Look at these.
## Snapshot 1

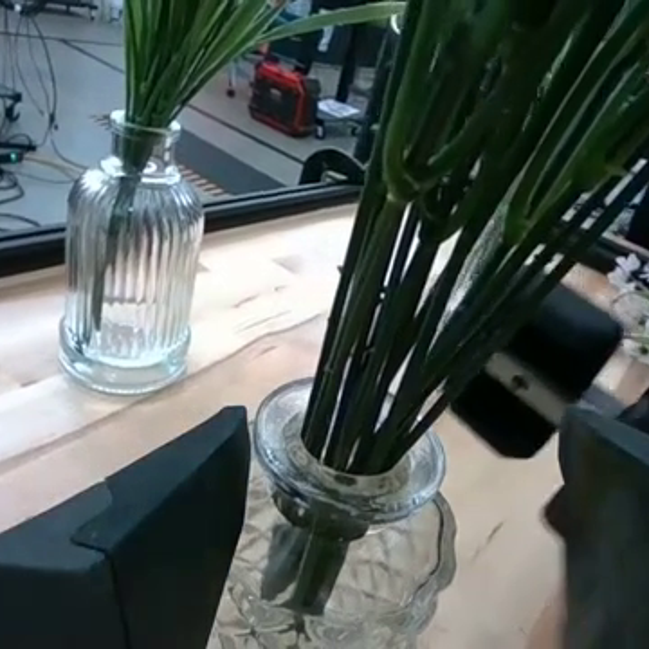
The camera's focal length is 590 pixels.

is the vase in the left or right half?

left

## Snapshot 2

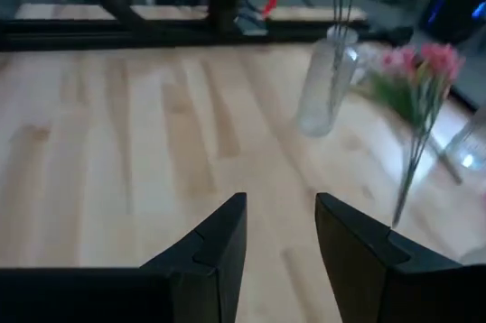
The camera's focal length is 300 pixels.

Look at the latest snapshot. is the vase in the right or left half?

right

